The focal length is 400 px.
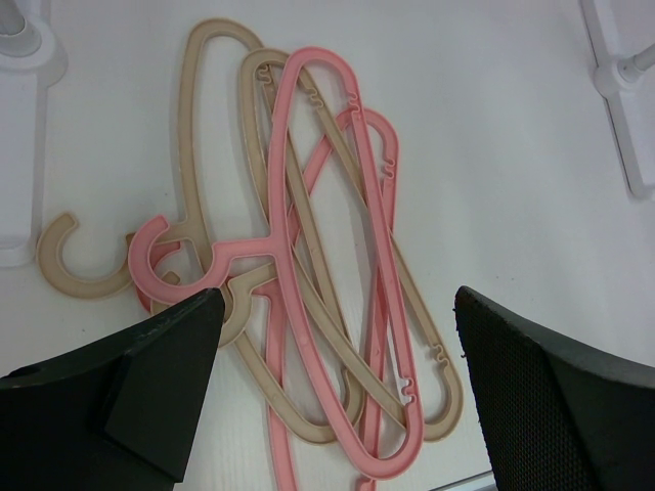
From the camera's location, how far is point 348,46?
0.45 m

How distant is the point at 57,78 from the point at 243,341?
11.07 inches

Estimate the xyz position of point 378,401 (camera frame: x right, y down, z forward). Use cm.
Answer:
(4.0, 13.8, 35.4)

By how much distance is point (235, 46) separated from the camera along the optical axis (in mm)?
409

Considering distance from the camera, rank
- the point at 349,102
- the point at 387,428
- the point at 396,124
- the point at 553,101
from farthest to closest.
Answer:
the point at 553,101, the point at 396,124, the point at 349,102, the point at 387,428

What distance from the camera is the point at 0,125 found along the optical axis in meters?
0.31

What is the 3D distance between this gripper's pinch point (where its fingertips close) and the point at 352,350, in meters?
0.22

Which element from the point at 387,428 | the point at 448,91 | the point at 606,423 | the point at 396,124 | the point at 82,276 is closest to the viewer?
the point at 606,423

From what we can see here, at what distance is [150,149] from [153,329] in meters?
0.30

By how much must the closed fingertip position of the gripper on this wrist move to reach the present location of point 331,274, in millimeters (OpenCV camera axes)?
(-3, 8, 233)

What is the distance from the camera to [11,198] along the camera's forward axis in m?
0.30

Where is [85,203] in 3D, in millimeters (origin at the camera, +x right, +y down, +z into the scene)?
(-209, -36, 334)

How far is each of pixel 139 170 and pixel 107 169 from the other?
2.5 centimetres

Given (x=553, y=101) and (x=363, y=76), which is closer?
(x=363, y=76)

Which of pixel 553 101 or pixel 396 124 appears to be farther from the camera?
pixel 553 101

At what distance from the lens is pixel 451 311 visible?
417mm

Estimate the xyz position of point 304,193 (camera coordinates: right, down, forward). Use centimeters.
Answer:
(-2.7, -5.0, 38.7)

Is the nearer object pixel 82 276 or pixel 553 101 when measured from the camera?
pixel 82 276

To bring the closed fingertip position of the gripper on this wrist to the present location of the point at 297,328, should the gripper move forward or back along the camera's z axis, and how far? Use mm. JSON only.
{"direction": "forward", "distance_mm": 191}

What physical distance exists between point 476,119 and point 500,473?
45.6cm

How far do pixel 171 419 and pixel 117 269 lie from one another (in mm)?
264

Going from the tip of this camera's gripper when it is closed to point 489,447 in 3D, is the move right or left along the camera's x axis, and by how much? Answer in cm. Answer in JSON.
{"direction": "right", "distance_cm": 4.5}

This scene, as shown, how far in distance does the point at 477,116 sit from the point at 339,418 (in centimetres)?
38.3

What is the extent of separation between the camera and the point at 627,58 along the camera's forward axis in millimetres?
543

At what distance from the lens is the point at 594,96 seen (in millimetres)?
565

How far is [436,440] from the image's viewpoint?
373 millimetres

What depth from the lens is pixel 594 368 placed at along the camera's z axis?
0.07 m
